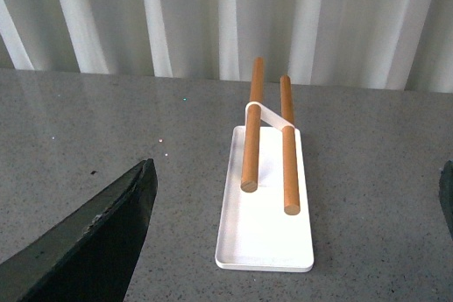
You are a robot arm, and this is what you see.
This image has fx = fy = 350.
Query: Operator question: is the white tray at (261, 238) on the right of the gripper? Return a boolean.
Result: false
Query: What depth does the camera see the white tray at (261, 238) at?
Result: ~393 millimetres
Query: From the end effector's own viewpoint, up or down to point at the white tray at (261, 238)?
Result: down
